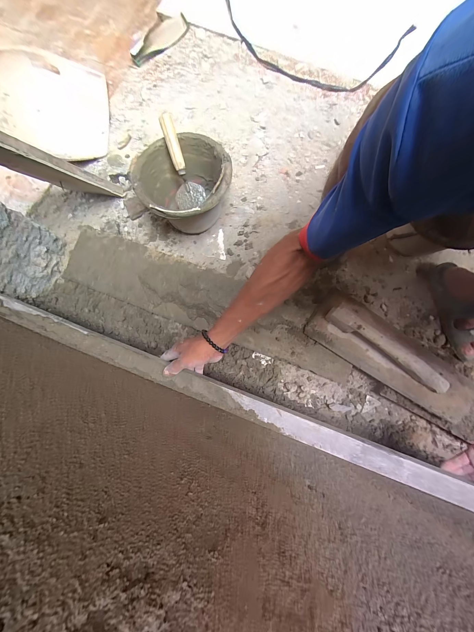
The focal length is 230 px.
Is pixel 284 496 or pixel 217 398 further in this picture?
pixel 217 398

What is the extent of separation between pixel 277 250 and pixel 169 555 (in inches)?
14.42

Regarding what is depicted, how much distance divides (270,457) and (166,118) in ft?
2.402

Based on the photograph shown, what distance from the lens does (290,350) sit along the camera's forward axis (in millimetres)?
611

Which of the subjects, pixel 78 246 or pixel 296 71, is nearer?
pixel 78 246

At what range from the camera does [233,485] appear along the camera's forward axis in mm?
206

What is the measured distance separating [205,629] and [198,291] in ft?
1.863

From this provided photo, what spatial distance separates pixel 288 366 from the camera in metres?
0.630

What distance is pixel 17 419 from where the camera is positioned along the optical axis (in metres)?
0.182

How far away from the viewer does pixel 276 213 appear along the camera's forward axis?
2.315ft

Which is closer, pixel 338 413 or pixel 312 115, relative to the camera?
pixel 338 413

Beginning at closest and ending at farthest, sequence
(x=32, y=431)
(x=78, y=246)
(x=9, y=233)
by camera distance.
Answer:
(x=32, y=431) < (x=9, y=233) < (x=78, y=246)

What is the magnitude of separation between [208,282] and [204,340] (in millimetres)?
245

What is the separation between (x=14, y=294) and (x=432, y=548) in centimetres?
90.7

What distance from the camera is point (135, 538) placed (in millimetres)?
122

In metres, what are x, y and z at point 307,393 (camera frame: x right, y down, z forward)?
(0.193, 0.214, 0.623)

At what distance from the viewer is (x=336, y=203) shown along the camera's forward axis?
27.2 centimetres

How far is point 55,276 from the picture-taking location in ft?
2.197

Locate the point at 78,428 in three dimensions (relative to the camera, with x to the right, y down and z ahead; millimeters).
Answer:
(-141, 100, 202)

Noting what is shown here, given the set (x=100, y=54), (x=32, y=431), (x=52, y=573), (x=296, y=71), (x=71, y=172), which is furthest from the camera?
(x=100, y=54)

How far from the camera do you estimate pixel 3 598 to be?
0.271 feet

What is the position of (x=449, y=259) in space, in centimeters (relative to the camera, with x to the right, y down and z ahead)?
(62.2, -16.6, 66.5)

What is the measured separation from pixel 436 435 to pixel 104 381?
80.7cm
